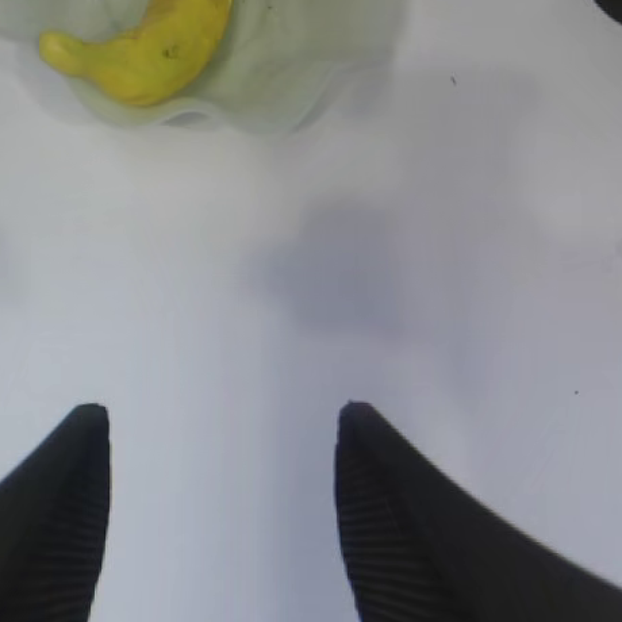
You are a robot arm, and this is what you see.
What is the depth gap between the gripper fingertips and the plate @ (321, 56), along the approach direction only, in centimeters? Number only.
28.3

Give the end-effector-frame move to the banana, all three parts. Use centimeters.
3.1 to the left, 6.6 up, 22.0 forward

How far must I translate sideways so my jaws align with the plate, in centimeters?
5.5 to the right

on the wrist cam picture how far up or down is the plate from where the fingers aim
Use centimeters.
5.4 up

